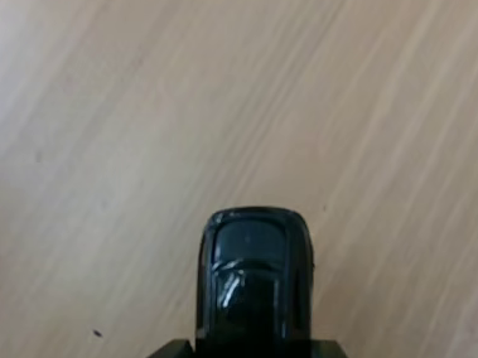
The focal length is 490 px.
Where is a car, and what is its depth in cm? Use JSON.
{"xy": [256, 254], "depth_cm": 11.5}
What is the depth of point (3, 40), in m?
0.169
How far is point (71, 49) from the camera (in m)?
0.168
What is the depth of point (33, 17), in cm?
17.0
